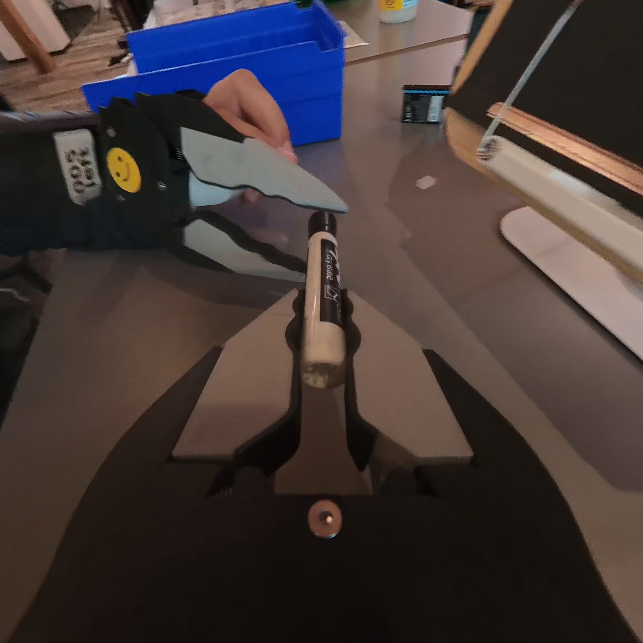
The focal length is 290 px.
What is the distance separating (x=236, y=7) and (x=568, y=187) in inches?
50.27

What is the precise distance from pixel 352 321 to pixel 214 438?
6.1cm

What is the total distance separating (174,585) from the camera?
43mm

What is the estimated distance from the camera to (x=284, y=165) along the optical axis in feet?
0.510

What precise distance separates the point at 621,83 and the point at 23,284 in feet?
6.666

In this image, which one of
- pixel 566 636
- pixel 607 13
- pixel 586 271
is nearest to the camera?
pixel 566 636

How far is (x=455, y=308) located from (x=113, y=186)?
25.6 centimetres

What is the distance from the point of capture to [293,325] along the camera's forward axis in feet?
0.348

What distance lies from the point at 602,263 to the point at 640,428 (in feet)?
0.419

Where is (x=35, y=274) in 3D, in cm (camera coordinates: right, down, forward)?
(-62.3, -10.3, 64.1)

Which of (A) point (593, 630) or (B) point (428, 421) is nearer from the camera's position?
(A) point (593, 630)

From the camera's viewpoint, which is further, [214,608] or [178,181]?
[178,181]

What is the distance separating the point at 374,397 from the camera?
0.077 metres

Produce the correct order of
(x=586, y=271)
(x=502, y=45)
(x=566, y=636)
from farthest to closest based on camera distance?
(x=586, y=271)
(x=502, y=45)
(x=566, y=636)

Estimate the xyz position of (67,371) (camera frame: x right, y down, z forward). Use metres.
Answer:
(-0.199, 0.039, 0.231)

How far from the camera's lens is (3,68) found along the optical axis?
387.2 centimetres

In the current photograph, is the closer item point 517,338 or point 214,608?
point 214,608

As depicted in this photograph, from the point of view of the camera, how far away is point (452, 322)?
21.4cm

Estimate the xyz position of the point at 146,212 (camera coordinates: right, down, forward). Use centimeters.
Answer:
(-11.8, -7.3, 19.7)

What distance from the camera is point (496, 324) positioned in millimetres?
210

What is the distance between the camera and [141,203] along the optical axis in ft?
0.639

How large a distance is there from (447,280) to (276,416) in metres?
0.209

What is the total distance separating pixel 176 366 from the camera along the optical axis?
0.728 ft
